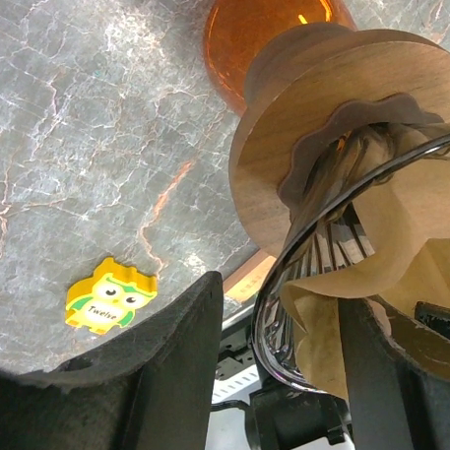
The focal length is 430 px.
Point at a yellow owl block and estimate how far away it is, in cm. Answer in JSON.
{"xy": [104, 298], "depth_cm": 34.4}
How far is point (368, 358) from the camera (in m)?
0.091
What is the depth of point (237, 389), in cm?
51.1
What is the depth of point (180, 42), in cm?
24.6
